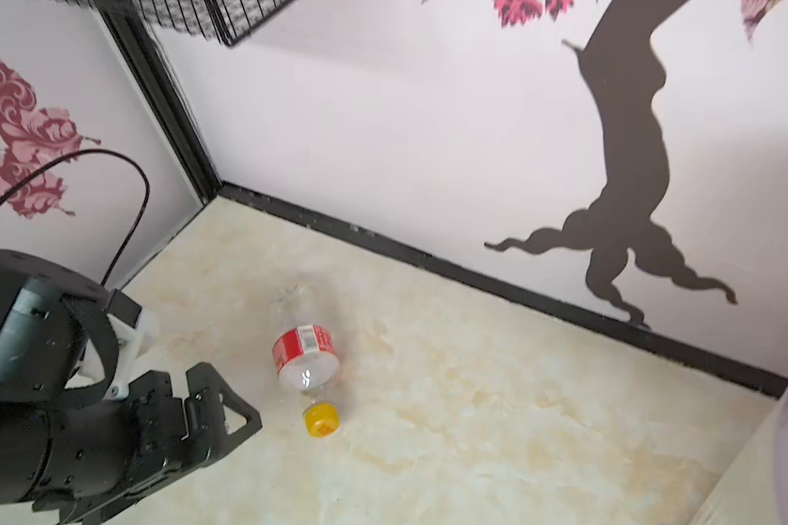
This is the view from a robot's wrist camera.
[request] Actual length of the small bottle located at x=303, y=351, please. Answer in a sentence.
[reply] The span of the small bottle located at x=303, y=351 along its longest direction is 15.3 cm.
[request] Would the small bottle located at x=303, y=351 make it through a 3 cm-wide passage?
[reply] nope
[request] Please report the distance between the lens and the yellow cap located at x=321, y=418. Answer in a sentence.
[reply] Looking through the camera, the yellow cap located at x=321, y=418 is about 45.0 cm away.
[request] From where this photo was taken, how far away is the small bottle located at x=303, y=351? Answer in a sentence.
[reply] Seen from the camera, the small bottle located at x=303, y=351 lies at a depth of 47.3 cm.
